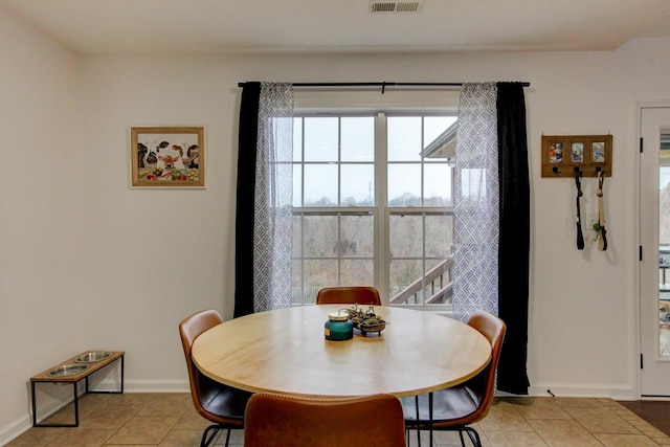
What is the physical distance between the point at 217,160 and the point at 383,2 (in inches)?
63.1

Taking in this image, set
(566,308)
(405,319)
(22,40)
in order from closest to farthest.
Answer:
(405,319) → (22,40) → (566,308)

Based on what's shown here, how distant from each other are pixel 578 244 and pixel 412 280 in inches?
49.1

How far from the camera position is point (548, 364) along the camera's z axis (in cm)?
271

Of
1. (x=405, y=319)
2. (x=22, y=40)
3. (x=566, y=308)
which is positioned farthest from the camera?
(x=566, y=308)

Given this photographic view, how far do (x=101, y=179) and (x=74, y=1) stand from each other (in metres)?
1.22

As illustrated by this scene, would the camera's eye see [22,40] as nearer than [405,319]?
No

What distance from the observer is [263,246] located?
2666mm

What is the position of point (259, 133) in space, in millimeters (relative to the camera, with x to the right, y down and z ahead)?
(-567, -673, 2686)

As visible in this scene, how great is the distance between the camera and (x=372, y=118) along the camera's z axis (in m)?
2.90

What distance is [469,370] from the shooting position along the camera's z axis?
1254mm

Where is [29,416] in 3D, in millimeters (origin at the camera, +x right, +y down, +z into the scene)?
(-1950, 1231, 2295)

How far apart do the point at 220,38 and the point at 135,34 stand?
1.88 ft

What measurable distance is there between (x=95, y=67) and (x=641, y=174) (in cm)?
423

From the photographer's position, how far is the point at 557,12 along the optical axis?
2.22 m

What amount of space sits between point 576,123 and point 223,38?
268 cm

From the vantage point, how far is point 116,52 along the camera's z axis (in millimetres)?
2775

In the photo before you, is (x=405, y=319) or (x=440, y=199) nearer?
(x=405, y=319)

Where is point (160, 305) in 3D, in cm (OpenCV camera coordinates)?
(-136, 64, 281)

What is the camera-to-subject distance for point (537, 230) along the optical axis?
2.73 m

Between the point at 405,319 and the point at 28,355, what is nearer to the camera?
the point at 405,319

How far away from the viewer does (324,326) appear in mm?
1775

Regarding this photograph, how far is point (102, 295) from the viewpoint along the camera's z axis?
2820 mm
